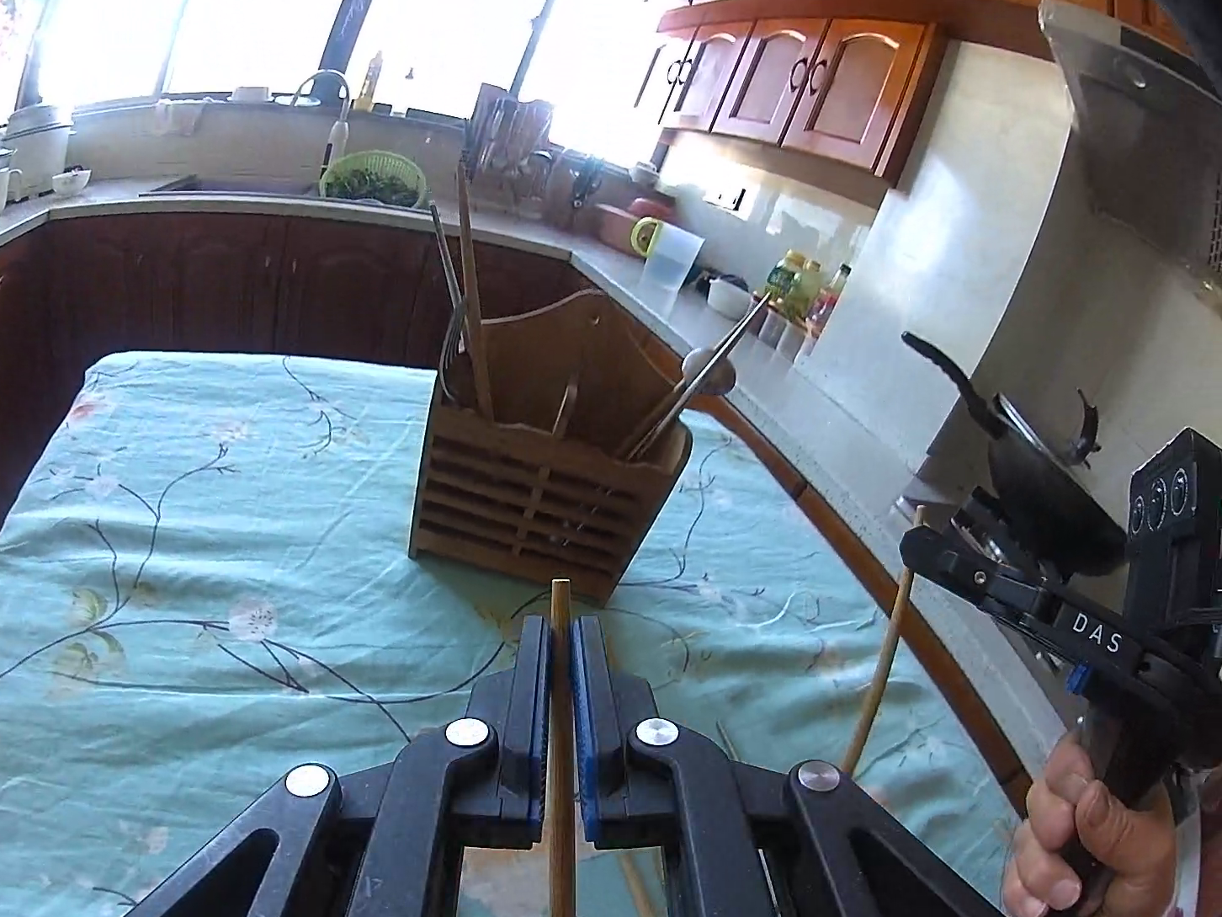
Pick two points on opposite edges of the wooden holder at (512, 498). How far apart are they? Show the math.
True size ≈ 18.8 cm
Opposite edges: (523, 577), (593, 292)
Size in the image = √((593 - 523)² + (577 - 292)²) = 293 px
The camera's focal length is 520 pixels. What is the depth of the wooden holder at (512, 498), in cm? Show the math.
Distance from the camera = focal length × true size / size in the image = 520 × 18.8 / 293 = 33.4 cm
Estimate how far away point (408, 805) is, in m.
0.061
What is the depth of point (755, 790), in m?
0.069
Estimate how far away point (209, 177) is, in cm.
111.3
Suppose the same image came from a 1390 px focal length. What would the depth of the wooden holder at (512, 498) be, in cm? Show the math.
Distance from the camera = focal length × true size / size in the image = 1390 × 18.8 / 293 = 89.2 cm
